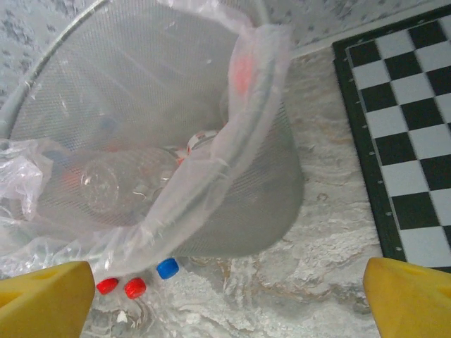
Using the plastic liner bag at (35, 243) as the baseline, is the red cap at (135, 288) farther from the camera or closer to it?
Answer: farther
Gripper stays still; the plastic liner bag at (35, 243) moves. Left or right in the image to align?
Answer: right
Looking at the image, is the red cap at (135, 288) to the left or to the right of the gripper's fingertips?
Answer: left
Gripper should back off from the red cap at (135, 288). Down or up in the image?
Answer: up
